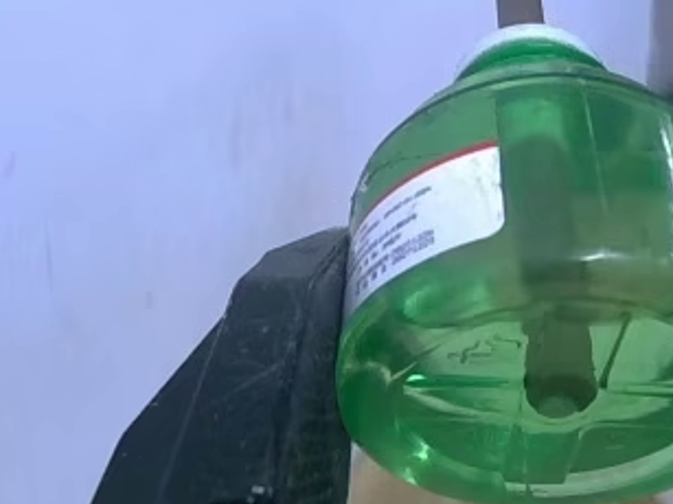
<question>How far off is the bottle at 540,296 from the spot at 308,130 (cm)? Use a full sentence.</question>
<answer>The bottle at 540,296 lies at a distance from the spot at 308,130 of about 25.1 cm.</answer>
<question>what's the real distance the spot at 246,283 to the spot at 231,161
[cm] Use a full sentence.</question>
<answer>The spot at 231,161 lies at a distance from the spot at 246,283 of about 20.6 cm.</answer>
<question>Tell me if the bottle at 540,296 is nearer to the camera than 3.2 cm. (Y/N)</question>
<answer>N.</answer>
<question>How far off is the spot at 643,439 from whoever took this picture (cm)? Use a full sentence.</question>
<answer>Measured from the camera, the spot at 643,439 is 8.2 cm away.</answer>
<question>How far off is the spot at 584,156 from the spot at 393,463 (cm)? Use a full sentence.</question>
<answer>The 3D distance between the spot at 393,463 and the spot at 584,156 comes to 3.6 cm.</answer>
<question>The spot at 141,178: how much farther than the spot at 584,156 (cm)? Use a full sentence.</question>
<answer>The distance from the camera to the spot at 141,178 minus the distance to the spot at 584,156 comes out to 18.0 cm.</answer>
